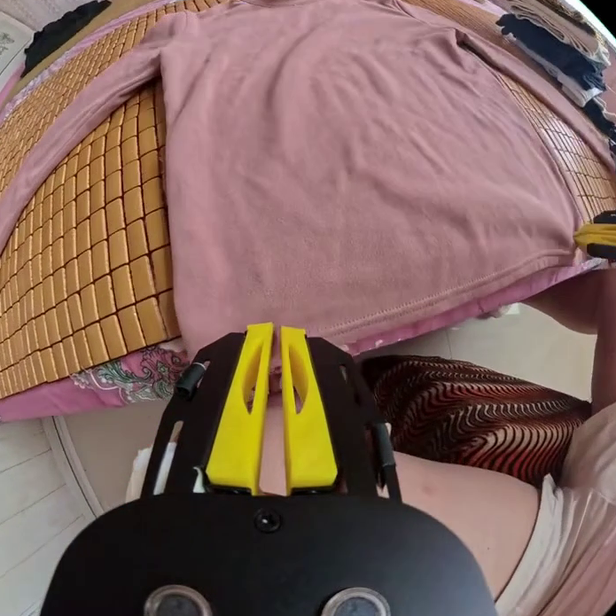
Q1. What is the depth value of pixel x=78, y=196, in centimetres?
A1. 20.1 centimetres

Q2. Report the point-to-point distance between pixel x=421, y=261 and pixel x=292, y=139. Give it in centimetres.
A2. 15.1 centimetres

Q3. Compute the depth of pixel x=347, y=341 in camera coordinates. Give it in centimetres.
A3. 20.0 centimetres

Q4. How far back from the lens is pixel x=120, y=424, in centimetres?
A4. 68.8 centimetres

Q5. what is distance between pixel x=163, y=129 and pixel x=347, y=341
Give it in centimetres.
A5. 29.8 centimetres

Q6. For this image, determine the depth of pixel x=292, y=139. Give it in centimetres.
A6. 19.4 centimetres

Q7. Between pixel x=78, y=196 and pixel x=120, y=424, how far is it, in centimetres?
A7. 86.1 centimetres

